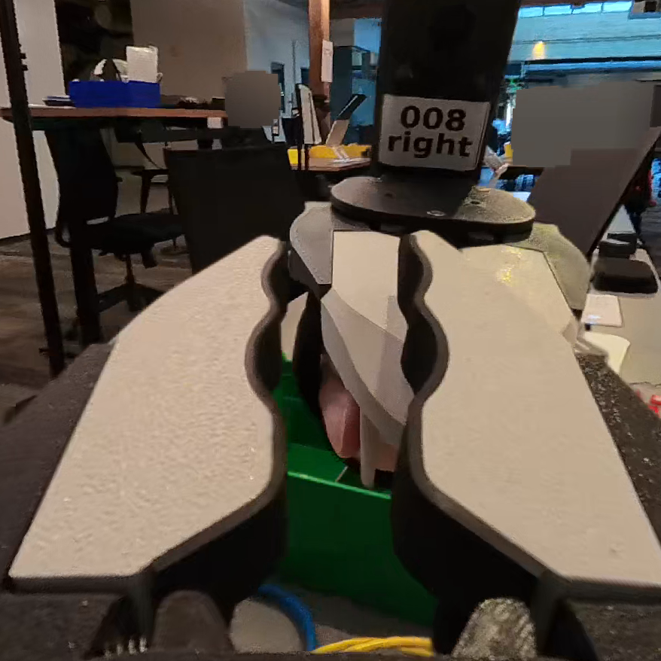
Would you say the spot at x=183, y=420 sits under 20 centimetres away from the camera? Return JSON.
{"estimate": true}

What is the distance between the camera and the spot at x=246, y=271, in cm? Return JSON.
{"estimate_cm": 11.1}

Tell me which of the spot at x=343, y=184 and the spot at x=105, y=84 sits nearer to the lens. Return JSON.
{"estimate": "spot at x=343, y=184"}

